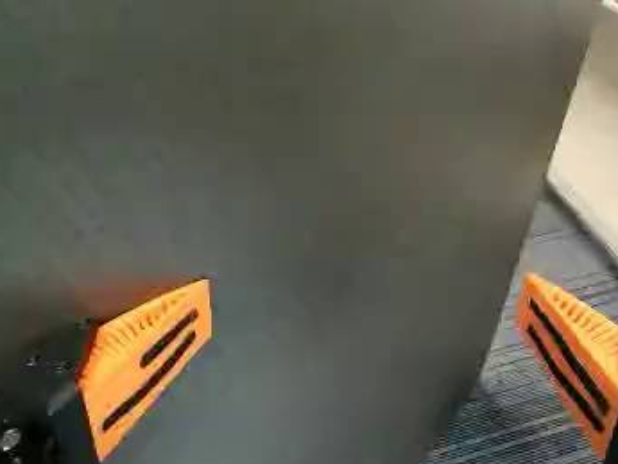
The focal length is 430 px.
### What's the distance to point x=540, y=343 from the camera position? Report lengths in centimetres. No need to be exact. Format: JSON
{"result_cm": 16}

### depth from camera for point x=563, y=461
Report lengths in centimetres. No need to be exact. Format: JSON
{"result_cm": 85}

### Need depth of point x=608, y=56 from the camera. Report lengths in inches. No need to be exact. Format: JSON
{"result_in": 41}

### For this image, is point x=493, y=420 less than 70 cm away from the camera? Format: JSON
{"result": false}

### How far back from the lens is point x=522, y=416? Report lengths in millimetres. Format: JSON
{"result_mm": 911}

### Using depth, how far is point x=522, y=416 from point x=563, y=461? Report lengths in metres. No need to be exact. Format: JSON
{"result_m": 0.10}

